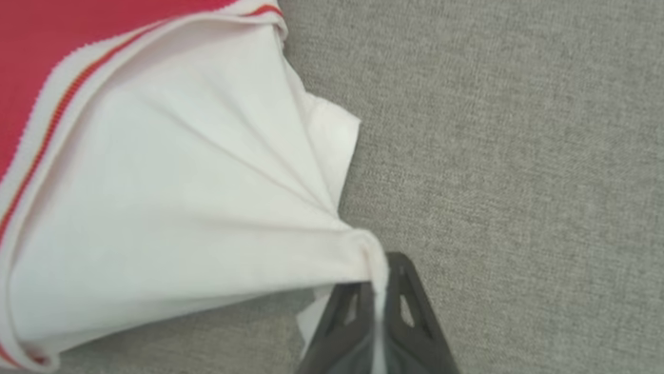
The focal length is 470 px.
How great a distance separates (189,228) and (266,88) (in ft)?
0.157

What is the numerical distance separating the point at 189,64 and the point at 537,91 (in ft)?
0.397

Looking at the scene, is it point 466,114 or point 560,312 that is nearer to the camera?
point 560,312

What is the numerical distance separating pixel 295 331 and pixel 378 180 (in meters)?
0.058

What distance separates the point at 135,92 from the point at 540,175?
0.135 m

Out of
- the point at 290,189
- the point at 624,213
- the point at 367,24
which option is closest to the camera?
the point at 290,189

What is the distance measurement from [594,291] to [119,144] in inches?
6.17

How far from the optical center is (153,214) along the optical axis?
0.133 metres

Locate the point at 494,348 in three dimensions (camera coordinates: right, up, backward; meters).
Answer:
(0.052, -0.052, -0.145)

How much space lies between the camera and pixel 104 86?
5.77 inches

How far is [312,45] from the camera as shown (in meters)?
0.178

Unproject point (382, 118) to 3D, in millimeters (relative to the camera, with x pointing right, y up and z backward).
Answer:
(18, 24, -168)

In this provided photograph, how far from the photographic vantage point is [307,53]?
0.579 feet

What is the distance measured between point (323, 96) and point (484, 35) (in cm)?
6.6

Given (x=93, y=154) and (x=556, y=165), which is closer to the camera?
(x=93, y=154)

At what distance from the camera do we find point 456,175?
16.1 centimetres

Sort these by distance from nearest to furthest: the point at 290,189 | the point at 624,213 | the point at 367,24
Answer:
the point at 290,189, the point at 624,213, the point at 367,24

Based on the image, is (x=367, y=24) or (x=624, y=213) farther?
(x=367, y=24)

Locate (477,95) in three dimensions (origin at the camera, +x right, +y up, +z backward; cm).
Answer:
(5.3, 3.3, -17.0)

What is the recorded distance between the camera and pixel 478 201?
0.520 feet

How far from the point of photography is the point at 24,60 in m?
0.169

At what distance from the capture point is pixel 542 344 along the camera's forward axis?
14.5cm

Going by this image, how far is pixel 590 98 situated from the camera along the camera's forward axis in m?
0.169
